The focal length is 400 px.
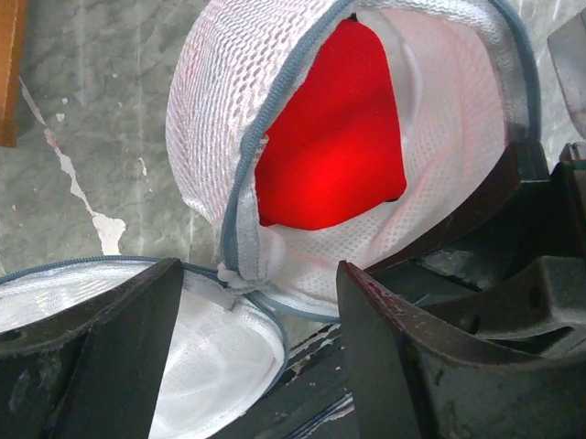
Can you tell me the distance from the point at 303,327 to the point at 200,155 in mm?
175

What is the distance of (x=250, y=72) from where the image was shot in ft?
0.41

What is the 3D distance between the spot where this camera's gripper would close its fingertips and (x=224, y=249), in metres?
0.01

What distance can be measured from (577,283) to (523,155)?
5.1cm

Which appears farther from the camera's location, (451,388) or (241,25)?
(241,25)

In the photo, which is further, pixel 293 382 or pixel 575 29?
pixel 293 382

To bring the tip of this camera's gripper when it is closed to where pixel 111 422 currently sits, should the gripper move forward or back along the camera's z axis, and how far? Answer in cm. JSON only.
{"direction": "back", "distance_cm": 6.8}

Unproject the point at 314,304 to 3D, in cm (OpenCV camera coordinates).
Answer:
(1.0, 4.2, 19.6)

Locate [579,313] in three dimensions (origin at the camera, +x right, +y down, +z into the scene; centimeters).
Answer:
(8.0, 2.6, 11.4)

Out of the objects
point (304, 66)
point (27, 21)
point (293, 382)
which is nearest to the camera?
point (304, 66)

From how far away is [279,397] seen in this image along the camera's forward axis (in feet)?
0.92

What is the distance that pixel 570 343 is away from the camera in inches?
4.89

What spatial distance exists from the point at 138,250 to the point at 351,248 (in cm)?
12.4

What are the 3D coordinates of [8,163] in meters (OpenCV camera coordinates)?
(-0.144, -0.029, 0.192)

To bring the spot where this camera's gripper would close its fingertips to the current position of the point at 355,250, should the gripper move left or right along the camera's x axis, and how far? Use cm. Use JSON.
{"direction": "right", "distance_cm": 5.0}

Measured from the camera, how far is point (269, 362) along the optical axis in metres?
0.21

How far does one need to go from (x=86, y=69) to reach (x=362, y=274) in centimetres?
17.9

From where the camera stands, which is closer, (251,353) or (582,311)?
(582,311)

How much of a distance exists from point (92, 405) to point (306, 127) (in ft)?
0.61

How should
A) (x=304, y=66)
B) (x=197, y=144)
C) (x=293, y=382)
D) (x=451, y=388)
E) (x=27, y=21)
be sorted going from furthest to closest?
(x=293, y=382) → (x=27, y=21) → (x=197, y=144) → (x=304, y=66) → (x=451, y=388)

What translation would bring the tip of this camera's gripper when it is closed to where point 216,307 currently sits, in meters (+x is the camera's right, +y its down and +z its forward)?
(-0.021, 0.021, 0.024)

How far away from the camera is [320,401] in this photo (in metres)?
0.29

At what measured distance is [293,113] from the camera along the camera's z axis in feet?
0.74

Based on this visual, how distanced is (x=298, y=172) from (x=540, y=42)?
27.5 cm

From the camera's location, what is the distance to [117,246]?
220 mm

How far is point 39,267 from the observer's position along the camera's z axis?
0.20 metres

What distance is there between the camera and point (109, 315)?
8.6cm
